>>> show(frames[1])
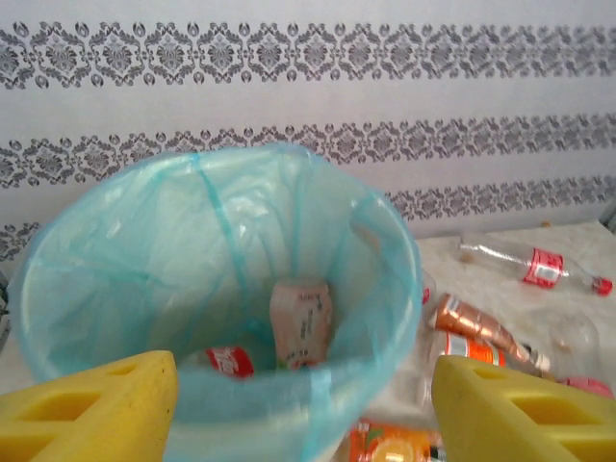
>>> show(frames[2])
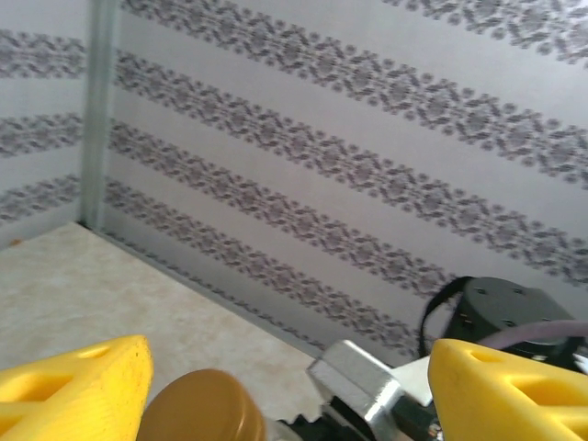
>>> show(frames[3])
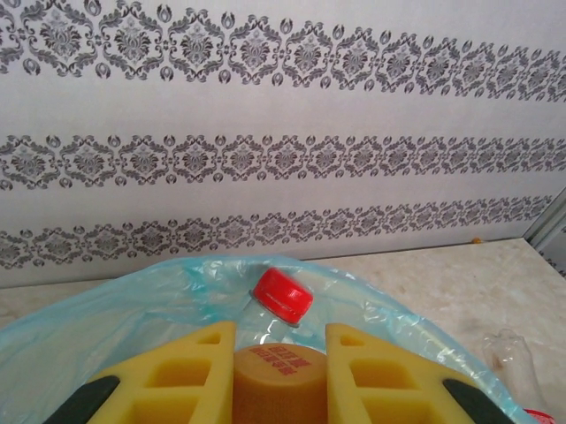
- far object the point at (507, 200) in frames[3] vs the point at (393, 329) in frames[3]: The point at (507, 200) in frames[3]
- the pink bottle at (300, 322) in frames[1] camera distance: 39 cm
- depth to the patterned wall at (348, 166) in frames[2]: 60 cm
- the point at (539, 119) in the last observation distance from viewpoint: 55 cm
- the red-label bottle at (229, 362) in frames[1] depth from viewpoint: 39 cm
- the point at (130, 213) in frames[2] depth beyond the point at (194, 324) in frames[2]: 16 cm
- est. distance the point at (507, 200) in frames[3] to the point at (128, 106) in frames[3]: 70 cm
